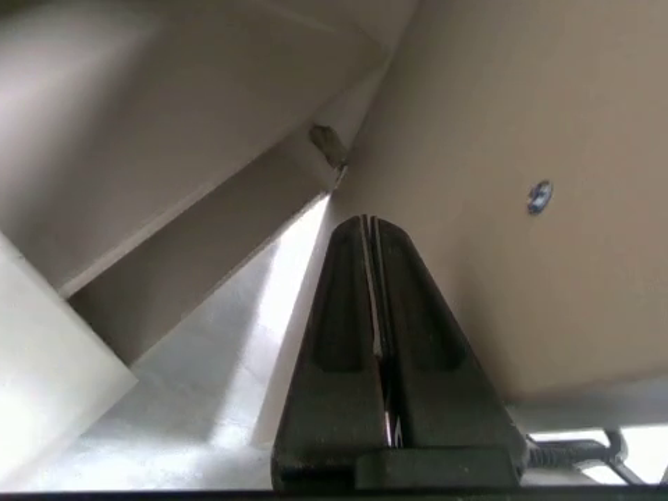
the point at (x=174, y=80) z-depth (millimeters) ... 362
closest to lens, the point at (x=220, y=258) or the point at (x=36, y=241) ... point at (x=36, y=241)
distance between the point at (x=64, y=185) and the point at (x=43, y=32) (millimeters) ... 123
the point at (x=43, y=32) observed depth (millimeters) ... 331
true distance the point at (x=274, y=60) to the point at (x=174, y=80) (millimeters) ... 95
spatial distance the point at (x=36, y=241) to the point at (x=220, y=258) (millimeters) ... 314
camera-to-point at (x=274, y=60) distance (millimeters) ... 410
